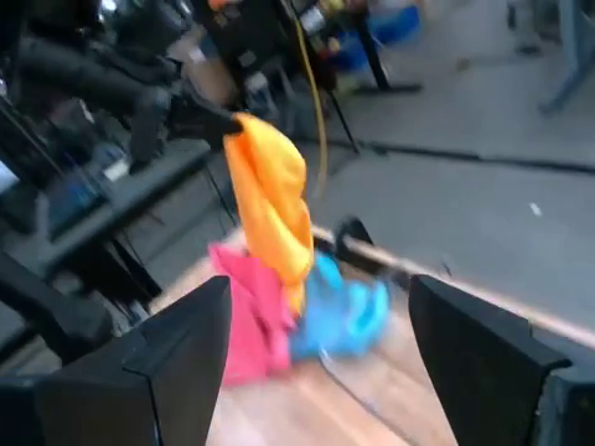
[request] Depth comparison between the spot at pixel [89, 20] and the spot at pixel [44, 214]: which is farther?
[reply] spot at pixel [44, 214]
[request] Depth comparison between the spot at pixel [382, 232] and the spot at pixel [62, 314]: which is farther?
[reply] spot at pixel [382, 232]
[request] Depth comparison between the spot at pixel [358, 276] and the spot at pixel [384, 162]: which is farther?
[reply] spot at pixel [384, 162]
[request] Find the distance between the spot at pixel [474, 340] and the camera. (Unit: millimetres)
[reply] 77
